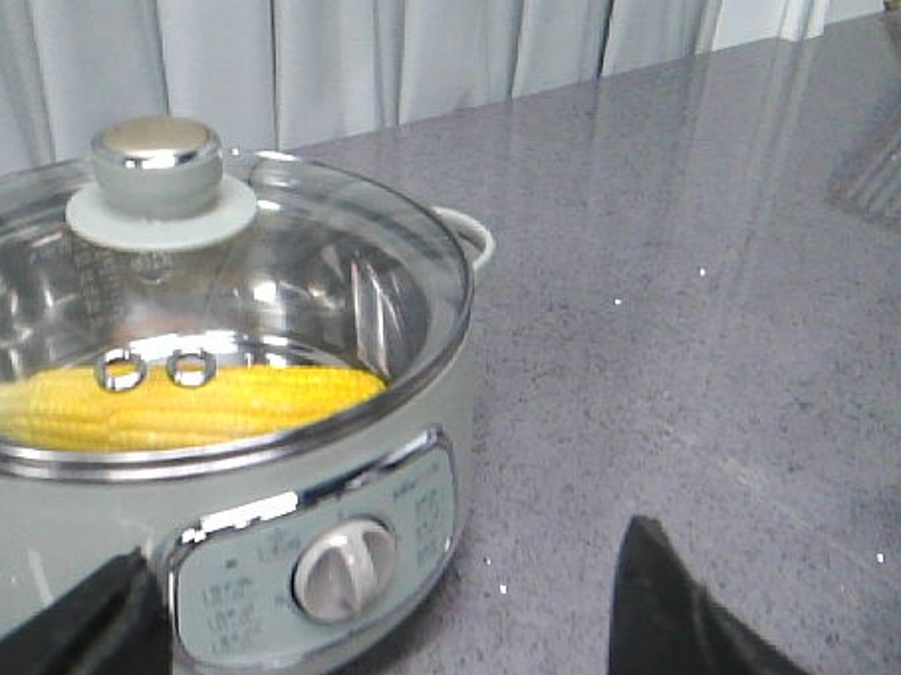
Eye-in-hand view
To find the bright yellow corn cob in a copy of this photo flipped top-to-bottom, should you look on the right or left?

Left

Once the picture is given a quarter turn to the right, is the bright yellow corn cob positioned lower or higher than the knob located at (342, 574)?

Higher

The pot located at (294, 542) would vanish from the frame earliest under a pan in which direction, right or left?

Right

A graduated filter darkens the photo progressively toward its bottom edge. Which of the bright yellow corn cob or the knob gets darkened more?

The knob

